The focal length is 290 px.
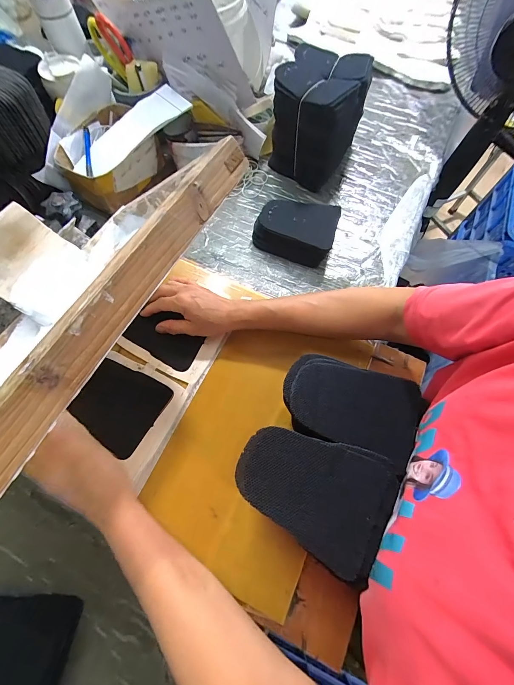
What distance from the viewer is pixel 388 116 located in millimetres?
681

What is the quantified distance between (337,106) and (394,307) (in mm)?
367

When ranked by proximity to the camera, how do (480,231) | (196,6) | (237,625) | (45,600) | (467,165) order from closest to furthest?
(237,625), (45,600), (196,6), (467,165), (480,231)

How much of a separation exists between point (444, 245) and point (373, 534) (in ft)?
2.60

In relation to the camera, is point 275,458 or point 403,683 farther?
point 275,458

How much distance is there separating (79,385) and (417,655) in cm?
25.1

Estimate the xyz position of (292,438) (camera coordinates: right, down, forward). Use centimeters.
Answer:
(3.7, 9.9, 30.4)

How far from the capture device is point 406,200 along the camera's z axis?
582 millimetres

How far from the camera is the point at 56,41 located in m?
0.52

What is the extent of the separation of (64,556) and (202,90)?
0.77 meters

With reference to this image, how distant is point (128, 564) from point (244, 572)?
12.3 cm

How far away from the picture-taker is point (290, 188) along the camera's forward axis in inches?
23.88

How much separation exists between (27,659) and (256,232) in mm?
608

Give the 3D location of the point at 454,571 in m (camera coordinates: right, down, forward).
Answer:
(0.116, 0.134, 0.174)

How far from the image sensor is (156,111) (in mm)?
549

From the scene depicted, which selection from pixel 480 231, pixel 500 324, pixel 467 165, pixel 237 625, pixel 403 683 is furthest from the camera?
pixel 480 231

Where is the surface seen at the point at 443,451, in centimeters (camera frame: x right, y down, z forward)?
(14.6, 8.4, 22.7)

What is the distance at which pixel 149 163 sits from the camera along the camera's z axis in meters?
0.58

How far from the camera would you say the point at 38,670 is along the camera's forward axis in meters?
0.30

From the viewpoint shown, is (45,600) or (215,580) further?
(45,600)

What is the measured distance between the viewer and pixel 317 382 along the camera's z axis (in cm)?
34.3

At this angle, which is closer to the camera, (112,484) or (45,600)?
(112,484)

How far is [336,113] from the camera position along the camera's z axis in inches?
18.61
